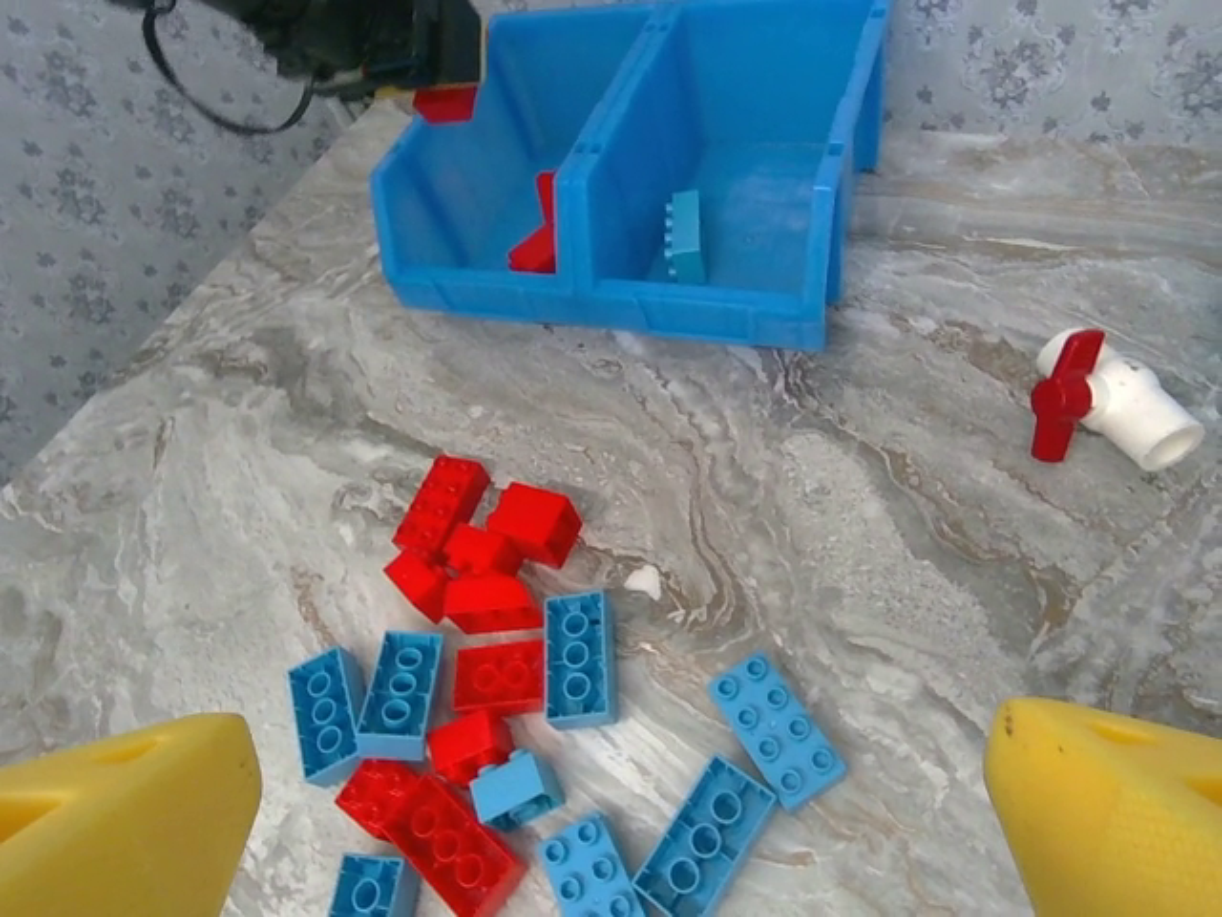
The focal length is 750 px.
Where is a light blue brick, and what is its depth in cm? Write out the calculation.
Location: (325, 686)
Edges: (321, 654), (341, 781)
Apparent size = sqrt((341 - 321)**2 + (781 - 654)**2) = 129 px
Physical size ~ 6.8 cm
Distance from the camera = focal length * physical size / apparent size = 750 * 6.8 / 129 = 39.5 cm
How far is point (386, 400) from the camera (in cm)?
53.5
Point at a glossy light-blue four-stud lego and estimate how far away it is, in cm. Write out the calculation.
Location: (774, 726)
Edges: (735, 665), (819, 793)
Apparent size = sqrt((819 - 735)**2 + (793 - 665)**2) = 153 px
Physical size ~ 6.4 cm
Distance from the camera = focal length * physical size / apparent size = 750 * 6.4 / 153 = 31.4 cm
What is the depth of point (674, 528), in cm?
42.1
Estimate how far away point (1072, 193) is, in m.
0.488
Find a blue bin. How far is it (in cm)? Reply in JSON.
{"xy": [745, 104], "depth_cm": 56.1}
